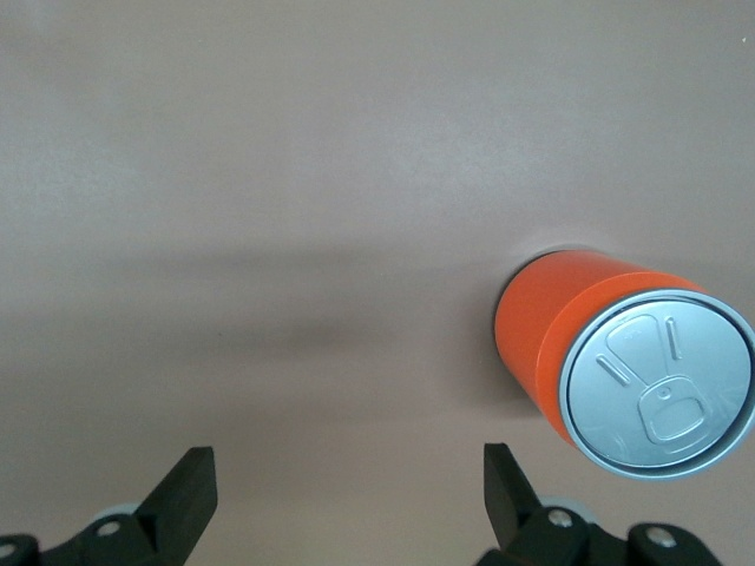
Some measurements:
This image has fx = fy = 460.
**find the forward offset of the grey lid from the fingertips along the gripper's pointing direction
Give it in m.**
0.197 m.

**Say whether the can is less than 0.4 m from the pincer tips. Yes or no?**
Yes.

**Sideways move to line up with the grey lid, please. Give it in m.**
0.237 m right.

